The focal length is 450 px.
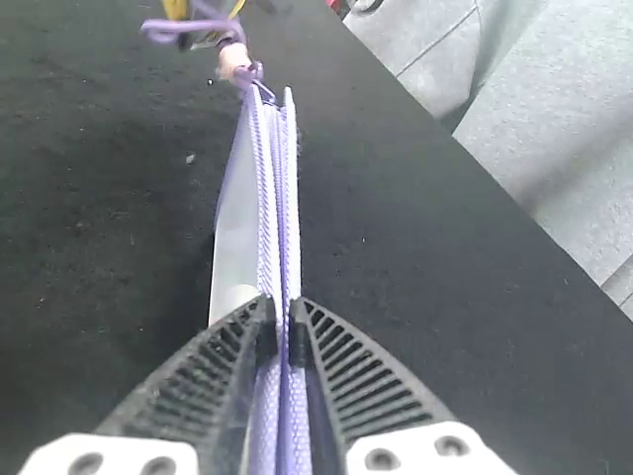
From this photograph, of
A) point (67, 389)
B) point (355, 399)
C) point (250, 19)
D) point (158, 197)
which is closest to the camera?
point (355, 399)

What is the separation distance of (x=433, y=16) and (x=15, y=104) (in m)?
0.526

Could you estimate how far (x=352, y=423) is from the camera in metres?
0.086

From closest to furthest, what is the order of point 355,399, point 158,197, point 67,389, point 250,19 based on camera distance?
point 355,399, point 67,389, point 158,197, point 250,19

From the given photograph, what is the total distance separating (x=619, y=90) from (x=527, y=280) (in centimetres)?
27.4

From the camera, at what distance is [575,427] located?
307 millimetres

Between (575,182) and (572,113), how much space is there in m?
0.084

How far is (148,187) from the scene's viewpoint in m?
0.303

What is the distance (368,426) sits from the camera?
0.085m

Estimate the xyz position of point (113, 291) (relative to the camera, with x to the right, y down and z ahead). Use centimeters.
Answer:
(-11.0, 3.3, 24.8)

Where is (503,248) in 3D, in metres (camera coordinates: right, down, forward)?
(0.177, 0.016, 0.409)

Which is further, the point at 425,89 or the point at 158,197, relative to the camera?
the point at 425,89

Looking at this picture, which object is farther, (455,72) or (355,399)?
(455,72)

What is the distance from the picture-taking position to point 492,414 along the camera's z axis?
0.289 m

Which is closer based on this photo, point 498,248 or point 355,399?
point 355,399

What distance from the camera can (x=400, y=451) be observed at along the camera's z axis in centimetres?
7.5

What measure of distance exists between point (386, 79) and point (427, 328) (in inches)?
13.14

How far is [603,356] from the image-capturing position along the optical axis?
36.5 centimetres

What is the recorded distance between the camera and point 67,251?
9.96 inches

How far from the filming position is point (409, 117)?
1.638 feet

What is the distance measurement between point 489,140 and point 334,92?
0.255 m

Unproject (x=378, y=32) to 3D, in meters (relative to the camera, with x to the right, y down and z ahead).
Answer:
(0.099, -0.294, 0.658)

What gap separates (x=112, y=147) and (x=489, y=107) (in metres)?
0.483
